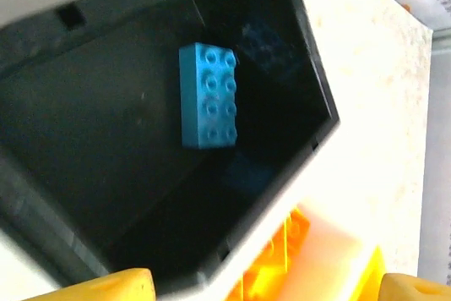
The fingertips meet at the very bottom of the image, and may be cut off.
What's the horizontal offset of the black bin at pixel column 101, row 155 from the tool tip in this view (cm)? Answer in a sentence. Seen from the wrist camera, the black bin at pixel column 101, row 155 is offset from the fingertips by 9.3 cm left.
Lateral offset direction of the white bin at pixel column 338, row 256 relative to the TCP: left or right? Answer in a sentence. Compared with the jaws, the white bin at pixel column 338, row 256 is off to the right.
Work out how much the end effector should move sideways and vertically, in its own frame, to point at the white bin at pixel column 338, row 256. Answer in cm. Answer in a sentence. To center the white bin at pixel column 338, row 256 on the tool axis, the gripper moves 6.1 cm right and 12.1 cm down.
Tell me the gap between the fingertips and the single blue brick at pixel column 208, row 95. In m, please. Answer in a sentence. Distance from the claw tips to the single blue brick at pixel column 208, row 95 is estimated at 0.150 m.
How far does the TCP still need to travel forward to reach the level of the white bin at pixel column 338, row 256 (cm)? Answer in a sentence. The approach depth from the fingertips to the white bin at pixel column 338, row 256 is about 15.1 cm.
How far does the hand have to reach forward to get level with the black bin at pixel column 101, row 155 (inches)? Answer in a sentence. For the fingertips to be even with the black bin at pixel column 101, row 155, the arm must advance 3.9 in.
